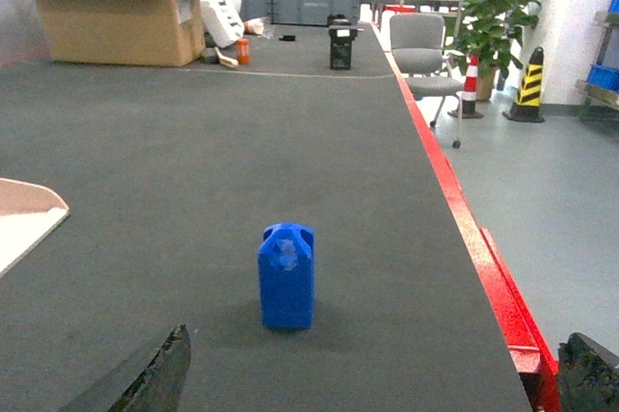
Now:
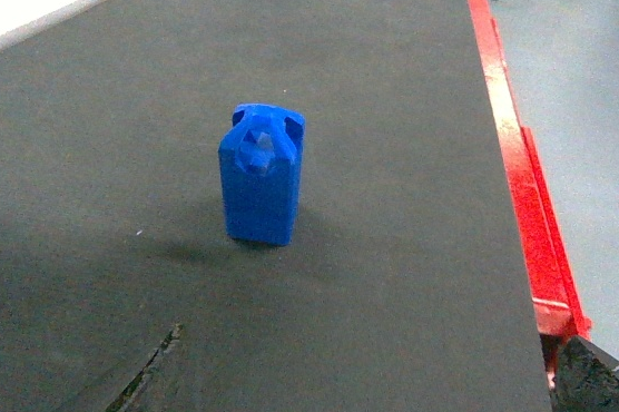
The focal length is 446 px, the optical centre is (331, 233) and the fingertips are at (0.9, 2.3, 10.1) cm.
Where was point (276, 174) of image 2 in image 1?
[299, 268]
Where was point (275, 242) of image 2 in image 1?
[301, 326]
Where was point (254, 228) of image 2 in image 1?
[284, 317]
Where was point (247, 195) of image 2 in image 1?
[278, 290]
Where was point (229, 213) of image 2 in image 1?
[265, 307]
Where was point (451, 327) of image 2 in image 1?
[445, 372]
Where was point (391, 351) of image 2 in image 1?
[399, 393]
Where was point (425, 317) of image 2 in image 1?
[423, 367]
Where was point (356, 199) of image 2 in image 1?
[358, 291]
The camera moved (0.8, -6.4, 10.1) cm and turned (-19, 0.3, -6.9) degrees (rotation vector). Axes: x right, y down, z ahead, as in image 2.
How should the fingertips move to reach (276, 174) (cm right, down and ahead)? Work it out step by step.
In image 1: (299, 268)
Lens distortion: small
Without the rotation = (299, 268) rotated by (19, -0.3, 6.9) degrees = (301, 113)
Parallax in y = 113 − 174 = -61 px
Pixels from centre = 113 − 233 = -120 px
Depth = (focal length × move down − pixels from centre × move ahead) / parallax = (446 × (-6.4) − (-120) × 10.1) / (-61) = (-2854.4 − (-1212)) / (-61) = -1642.4 / (-61) = 26.9 cm
Right of the camera = (x − centre x) × depth / focal length = (276 − 331) × 26.9 / 446 = -3.3 cm
Down from the camera = (y − centre y) × depth / focal length = (174 − 233) × 26.9 / 446 = -3.6 cm
From the fingertips = (right, down, depth) − fingertips = (-3.3, -3.6, 26.9) − (0.9, 2.3, 10.1) = (-4.2, -5.9, 16.8) cm
If I closed now, would that point be between the fingertips? no
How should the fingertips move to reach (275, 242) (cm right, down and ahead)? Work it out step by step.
In image 1: (301, 326)
Lens distortion: small
Without the rotation = (301, 326) rotated by (19, -0.3, 6.9) degrees = (297, 172)
Parallax in y = 172 − 242 = -70 px
Pixels from centre = 172 − 233 = -61 px
Depth = (focal length × move down − pixels from centre × move ahead) / parallax = (446 × (-6.4) − (-61) × 10.1) / (-70) = (-2854.4 − (-616.1)) / (-70) = -2238.3 / (-70) = 32.0 cm
Right of the camera = (x − centre x) × depth / focal length = (275 − 331) × 32.0 / 446 = -4.0 cm
Down from the camera = (y − centre y) × depth / focal length = (242 − 233) × 32.0 / 446 = 0.6 cm
From the fingertips = (right, down, depth) − fingertips = (-4.0, 0.6, 32.0) − (0.9, 2.3, 10.1) = (-4.9, -1.7, 21.9) cm
If I closed now, would that point be between the fingertips? no
